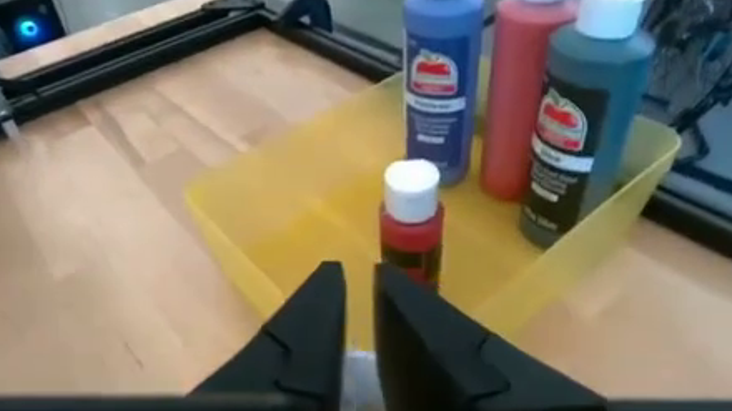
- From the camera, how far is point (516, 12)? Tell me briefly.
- Point (516, 12) is at a depth of 12.5 inches.
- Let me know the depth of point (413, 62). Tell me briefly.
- In this image, the depth of point (413, 62) is roughly 14.0 inches.
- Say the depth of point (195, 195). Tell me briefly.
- Point (195, 195) lies at roughly 13.0 inches from the camera.
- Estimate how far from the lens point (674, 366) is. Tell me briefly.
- The distance from the camera to point (674, 366) is 11.8 inches.
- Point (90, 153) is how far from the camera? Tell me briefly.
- From where the picture was taken, point (90, 153) is about 18.6 inches away.
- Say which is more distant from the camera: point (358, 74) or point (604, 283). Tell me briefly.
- Out of point (358, 74) and point (604, 283), the one further from the camera is point (358, 74).
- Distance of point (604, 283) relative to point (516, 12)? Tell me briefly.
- A straight line from point (516, 12) to point (604, 283) would be 6.7 inches long.
